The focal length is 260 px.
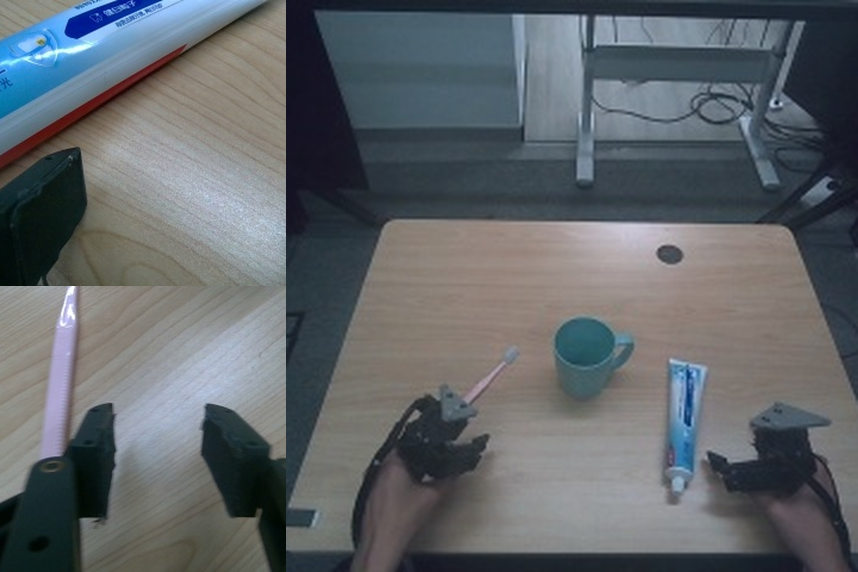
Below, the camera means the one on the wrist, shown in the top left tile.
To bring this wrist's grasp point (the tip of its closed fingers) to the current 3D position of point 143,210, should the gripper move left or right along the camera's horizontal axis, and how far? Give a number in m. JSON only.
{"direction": "left", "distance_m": 0.026}

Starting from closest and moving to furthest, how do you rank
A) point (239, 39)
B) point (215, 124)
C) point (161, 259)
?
1. point (161, 259)
2. point (215, 124)
3. point (239, 39)

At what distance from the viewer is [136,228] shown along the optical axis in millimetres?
97

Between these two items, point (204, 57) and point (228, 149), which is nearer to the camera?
point (228, 149)

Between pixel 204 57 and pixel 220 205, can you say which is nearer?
pixel 220 205

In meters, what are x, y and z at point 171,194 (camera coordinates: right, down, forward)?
(0.011, 0.020, 0.100)

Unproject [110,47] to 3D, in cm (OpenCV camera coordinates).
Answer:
(-1.2, -3.7, 10.3)

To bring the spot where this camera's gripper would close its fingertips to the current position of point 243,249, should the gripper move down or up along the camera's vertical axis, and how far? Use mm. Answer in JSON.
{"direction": "down", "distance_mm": 31}

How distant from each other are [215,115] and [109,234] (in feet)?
0.215

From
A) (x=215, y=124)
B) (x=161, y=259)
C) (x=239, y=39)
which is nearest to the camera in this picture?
(x=161, y=259)

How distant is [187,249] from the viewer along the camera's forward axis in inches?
3.56

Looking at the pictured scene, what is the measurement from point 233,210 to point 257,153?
2.7 centimetres

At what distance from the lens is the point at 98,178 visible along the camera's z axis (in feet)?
0.354

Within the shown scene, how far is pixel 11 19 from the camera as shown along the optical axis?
16.0 centimetres

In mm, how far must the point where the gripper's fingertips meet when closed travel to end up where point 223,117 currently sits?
20

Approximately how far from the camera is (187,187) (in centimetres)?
10.0

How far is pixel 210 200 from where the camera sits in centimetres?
9.6

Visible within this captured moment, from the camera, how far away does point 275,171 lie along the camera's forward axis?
3.82 inches

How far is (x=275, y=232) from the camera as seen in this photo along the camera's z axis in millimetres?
88

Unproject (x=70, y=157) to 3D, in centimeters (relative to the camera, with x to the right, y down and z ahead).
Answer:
(-2.1, 0.4, 8.2)

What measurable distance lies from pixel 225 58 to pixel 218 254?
0.301 ft

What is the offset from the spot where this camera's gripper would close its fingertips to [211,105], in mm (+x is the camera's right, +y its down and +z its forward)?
(5, -24, 6)

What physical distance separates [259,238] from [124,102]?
81 mm

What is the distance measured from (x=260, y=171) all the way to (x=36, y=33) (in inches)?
3.89

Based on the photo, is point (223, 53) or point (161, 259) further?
point (223, 53)

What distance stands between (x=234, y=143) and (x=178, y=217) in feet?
0.126

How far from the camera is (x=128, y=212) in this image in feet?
0.327
